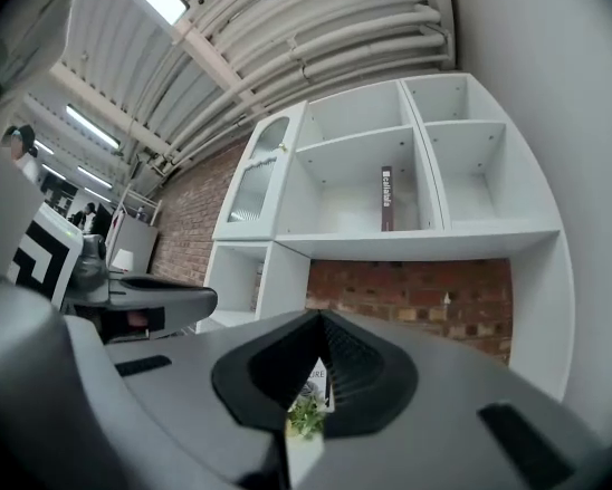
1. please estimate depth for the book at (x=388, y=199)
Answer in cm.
40.6 centimetres
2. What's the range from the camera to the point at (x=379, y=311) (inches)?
21.2 inches
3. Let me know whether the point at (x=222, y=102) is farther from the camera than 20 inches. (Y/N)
Y
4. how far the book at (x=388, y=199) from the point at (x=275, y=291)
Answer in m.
0.392 metres
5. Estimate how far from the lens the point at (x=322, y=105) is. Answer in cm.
59.1 centimetres
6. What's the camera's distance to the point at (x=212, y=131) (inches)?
57.4 inches
